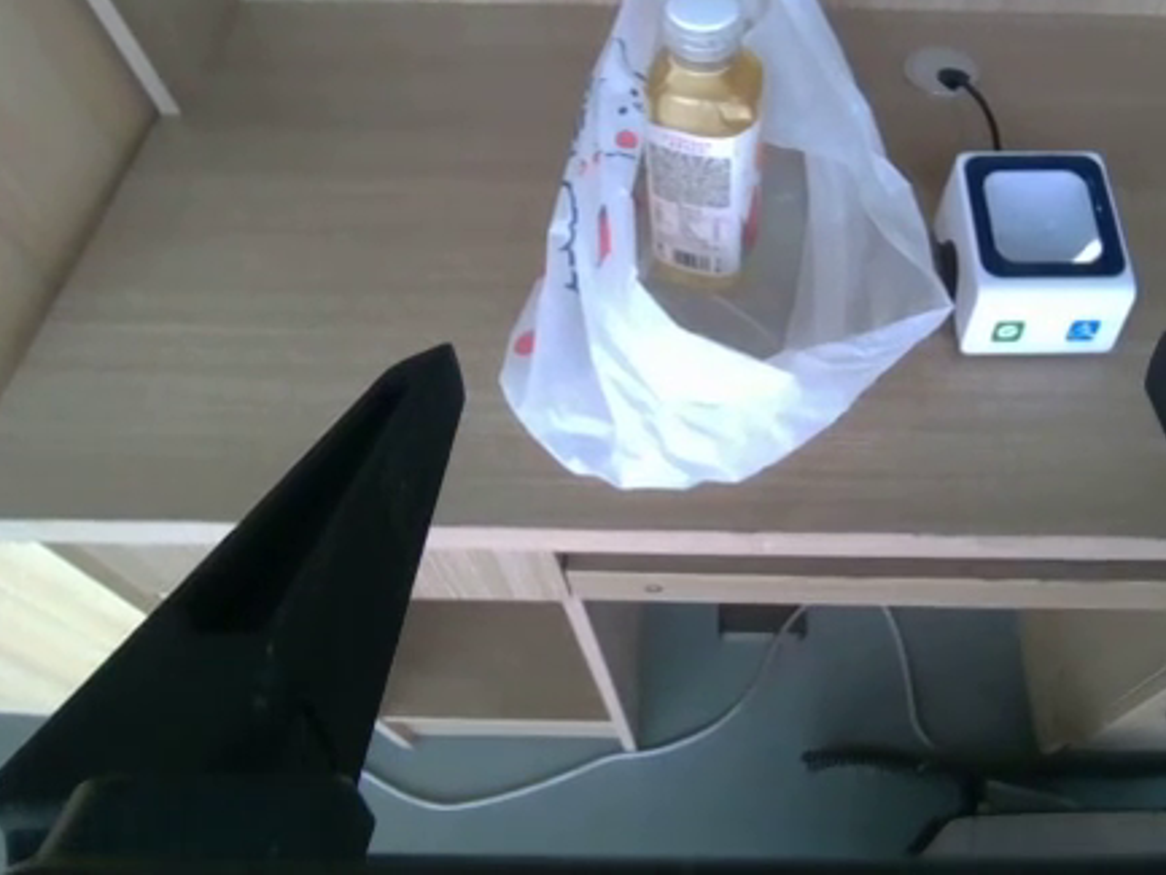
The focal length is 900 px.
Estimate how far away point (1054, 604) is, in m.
0.600
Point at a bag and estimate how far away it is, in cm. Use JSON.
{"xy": [661, 407], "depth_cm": 42.9}
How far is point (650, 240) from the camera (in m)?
0.555
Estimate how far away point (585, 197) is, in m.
0.460
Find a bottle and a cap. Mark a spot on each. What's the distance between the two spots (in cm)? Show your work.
Bottle: pixel (704, 79), depth ≈ 45.3 cm
Cap: pixel (704, 12), depth ≈ 43.5 cm
Gap in the image plane ≈ 2.7 cm
Depth gap = 45.3 - 43.5 = 1.8 cm
Distance = sqrt(gap in the image plane^2 + depth gap^2) = sqrt(2.7^2 + 1.8^2) = 3.2 cm
